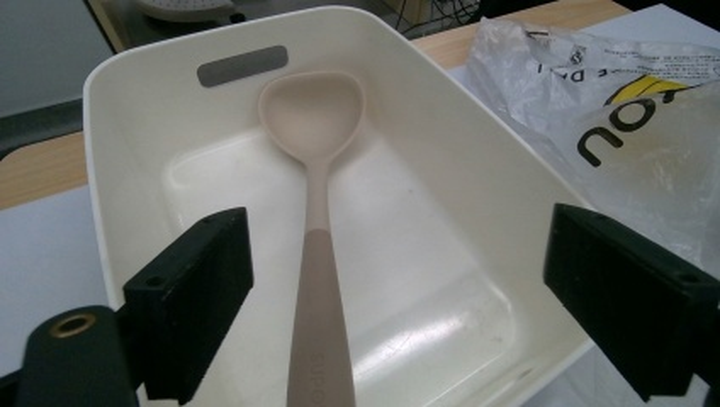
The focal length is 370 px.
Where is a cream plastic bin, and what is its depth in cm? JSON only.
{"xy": [466, 334], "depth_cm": 22.4}
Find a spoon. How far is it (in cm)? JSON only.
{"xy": [313, 100], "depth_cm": 30.9}
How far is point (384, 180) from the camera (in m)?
0.297
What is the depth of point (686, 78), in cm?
38.2
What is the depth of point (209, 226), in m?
0.087
